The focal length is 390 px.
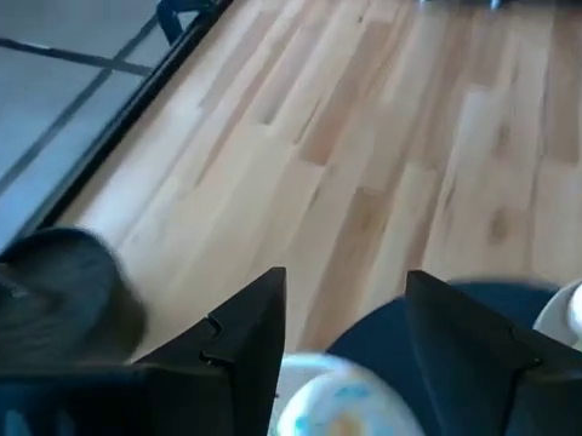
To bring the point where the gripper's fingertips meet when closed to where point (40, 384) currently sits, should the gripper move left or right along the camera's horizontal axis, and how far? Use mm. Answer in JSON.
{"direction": "left", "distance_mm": 40}

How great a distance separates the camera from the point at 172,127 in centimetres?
53.9

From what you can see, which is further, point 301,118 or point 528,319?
point 301,118

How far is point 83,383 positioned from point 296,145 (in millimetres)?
466

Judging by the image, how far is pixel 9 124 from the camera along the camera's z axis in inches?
78.28

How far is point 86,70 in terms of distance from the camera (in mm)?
2140

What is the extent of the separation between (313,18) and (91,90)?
177.4cm

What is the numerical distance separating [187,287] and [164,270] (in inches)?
1.38

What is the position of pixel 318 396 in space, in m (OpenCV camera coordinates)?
(0.020, 0.132, 0.287)

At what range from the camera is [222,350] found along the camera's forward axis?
6.3 centimetres

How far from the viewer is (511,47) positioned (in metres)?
0.53

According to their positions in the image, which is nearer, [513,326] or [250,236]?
[513,326]

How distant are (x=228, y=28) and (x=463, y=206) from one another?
0.48 meters

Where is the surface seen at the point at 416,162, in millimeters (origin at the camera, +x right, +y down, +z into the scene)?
(146, -64, 448)

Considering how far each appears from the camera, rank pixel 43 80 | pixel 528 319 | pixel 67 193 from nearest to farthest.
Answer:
pixel 528 319, pixel 67 193, pixel 43 80

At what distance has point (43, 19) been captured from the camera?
2485 mm

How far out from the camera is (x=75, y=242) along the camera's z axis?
1.145 ft

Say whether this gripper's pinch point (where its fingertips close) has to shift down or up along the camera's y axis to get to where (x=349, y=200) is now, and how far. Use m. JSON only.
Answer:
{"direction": "up", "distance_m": 0.040}

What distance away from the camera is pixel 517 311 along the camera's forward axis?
0.34 m

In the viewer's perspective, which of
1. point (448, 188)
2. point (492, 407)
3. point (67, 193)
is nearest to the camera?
point (492, 407)

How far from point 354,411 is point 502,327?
0.815 ft

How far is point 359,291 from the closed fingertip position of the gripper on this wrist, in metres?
0.28

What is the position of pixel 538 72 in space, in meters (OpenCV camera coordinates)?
(0.330, -0.195, 0.499)

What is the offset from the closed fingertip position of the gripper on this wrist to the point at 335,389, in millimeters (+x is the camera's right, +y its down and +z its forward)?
(16, 109, 183)

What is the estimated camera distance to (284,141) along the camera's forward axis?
0.50m

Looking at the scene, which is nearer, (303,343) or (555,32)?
(303,343)

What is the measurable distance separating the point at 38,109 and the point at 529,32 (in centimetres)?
218.3
